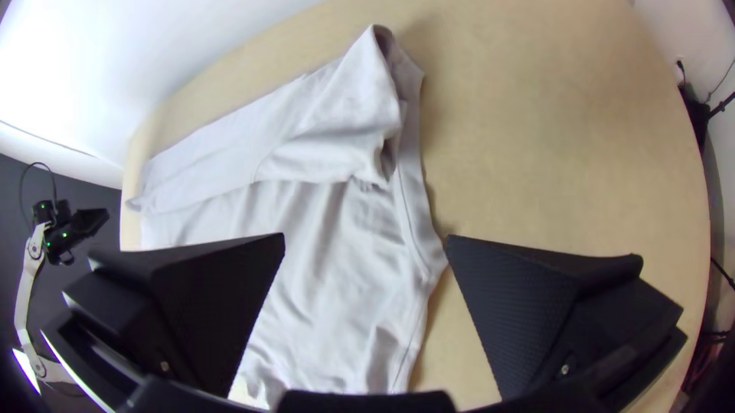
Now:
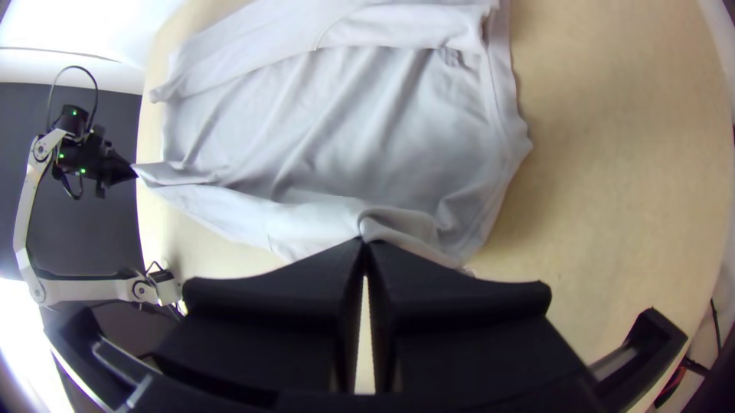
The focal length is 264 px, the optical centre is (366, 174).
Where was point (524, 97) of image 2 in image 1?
[438, 208]
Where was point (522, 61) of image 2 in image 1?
[434, 171]
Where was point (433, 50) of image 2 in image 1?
[347, 181]
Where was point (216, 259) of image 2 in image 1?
hidden
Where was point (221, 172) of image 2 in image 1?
hidden
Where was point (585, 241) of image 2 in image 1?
hidden
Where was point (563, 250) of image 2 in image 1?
hidden
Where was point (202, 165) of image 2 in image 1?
hidden
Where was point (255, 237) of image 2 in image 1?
hidden
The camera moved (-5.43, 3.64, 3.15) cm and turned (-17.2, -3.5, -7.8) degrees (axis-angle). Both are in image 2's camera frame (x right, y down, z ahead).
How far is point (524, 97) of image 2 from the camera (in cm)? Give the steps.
Same point in image 1: (438, 208)
Lens distortion: too large to triangulate
Depth ≈ 17.9 cm
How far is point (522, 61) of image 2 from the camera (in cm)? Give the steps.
Same point in image 1: (434, 171)
Lens distortion: too large to triangulate
Depth ≈ 17.7 cm
